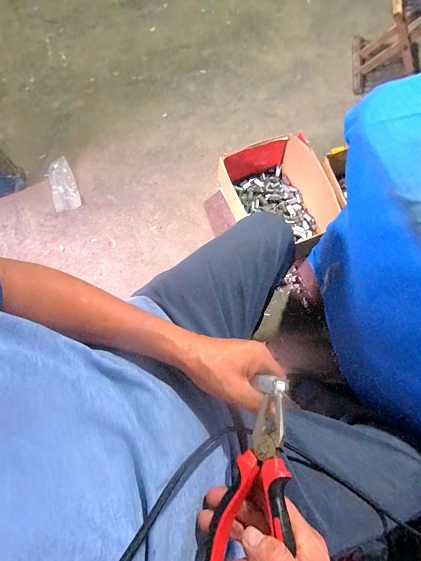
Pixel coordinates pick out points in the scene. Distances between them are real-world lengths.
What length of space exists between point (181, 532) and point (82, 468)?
0.375 feet

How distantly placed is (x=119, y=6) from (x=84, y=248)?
63.35 inches

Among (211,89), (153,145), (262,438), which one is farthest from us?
(211,89)

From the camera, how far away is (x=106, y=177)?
1188 mm

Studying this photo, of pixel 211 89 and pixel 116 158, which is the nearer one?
pixel 116 158

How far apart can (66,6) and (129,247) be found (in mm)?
1527

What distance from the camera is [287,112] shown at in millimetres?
1293

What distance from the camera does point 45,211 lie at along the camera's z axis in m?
1.12

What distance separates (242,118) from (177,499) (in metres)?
1.40

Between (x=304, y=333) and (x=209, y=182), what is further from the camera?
(x=209, y=182)

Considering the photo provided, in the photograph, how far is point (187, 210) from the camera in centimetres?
113.4

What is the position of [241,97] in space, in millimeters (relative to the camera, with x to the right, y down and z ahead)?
(141, -827, 1344)

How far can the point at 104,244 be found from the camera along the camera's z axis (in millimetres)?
1089

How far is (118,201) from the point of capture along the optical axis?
116.7cm

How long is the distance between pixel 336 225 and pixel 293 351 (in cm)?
47.3

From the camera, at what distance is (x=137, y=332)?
30.9 centimetres

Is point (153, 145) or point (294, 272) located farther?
point (153, 145)

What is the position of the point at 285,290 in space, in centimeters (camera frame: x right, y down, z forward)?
(26.3, 3.5, 104.1)

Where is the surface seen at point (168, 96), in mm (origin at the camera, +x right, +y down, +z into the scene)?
(-190, -832, 1348)

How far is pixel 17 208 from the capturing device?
1142 mm

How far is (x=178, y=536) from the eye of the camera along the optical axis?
264 mm

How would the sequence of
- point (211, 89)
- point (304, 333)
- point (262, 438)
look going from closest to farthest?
point (262, 438) → point (304, 333) → point (211, 89)

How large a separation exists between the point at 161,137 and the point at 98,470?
1.26 m
